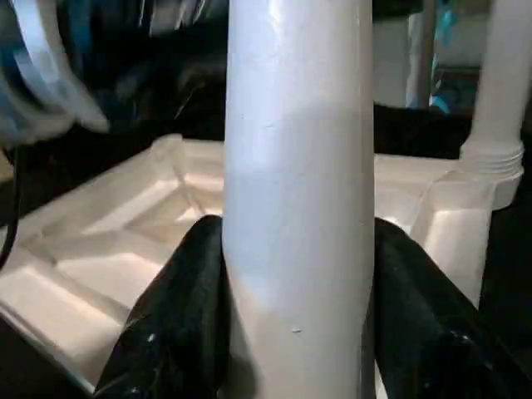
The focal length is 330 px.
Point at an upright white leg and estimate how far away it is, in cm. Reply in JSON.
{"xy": [298, 190], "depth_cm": 7.7}
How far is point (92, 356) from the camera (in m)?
0.233
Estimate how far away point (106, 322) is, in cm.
25.9
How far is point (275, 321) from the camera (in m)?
0.077
